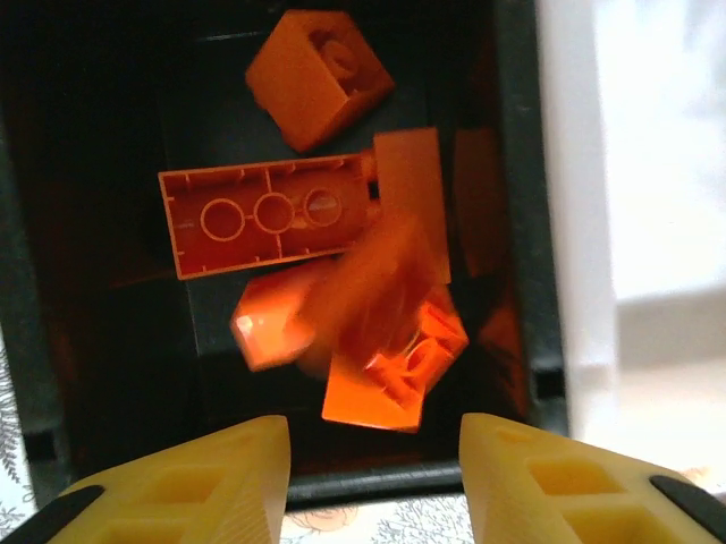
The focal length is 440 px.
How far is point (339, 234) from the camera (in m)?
0.147
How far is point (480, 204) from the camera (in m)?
0.112
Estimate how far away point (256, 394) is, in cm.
17.5
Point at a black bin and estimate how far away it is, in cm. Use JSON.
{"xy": [121, 91], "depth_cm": 13.8}
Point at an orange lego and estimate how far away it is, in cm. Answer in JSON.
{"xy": [315, 76], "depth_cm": 13.3}
